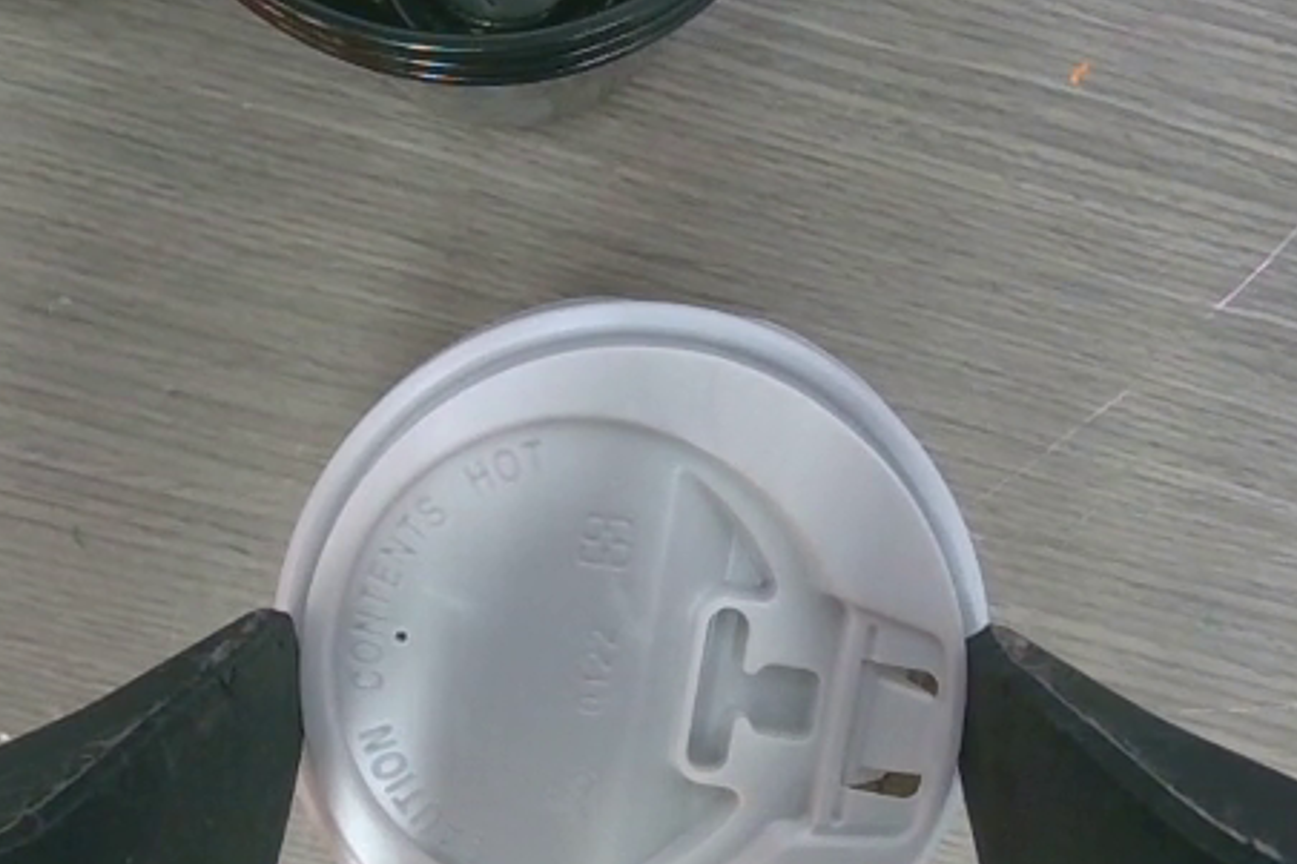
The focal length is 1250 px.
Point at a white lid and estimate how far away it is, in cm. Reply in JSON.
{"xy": [635, 595], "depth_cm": 14.4}
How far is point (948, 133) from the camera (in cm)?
24.5
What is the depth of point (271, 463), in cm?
24.3
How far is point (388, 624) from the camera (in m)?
0.144
